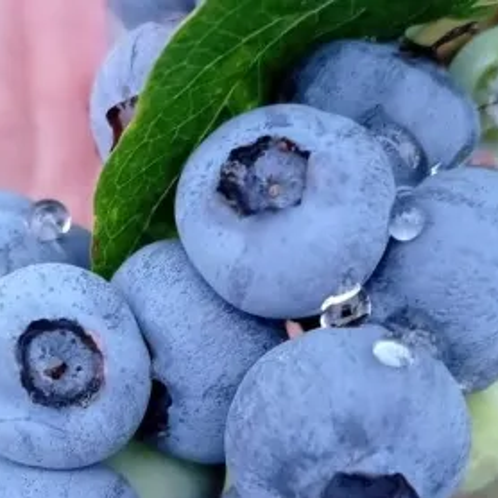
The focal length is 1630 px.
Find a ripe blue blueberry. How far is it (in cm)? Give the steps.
Pixel: (348, 432)
Opposite edges: (226, 439), (468, 425)
Apparent span = sqrt((468 - 226)^2 + (439 - 425)^2) = 242 px
Real span ≈ 1.6 cm
Depth = focal length * real span / apparent span = 1630 * 1.6 / 242 = 10.8 cm
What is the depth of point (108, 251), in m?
0.12
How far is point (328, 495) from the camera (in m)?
0.11
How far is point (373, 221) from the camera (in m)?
0.11
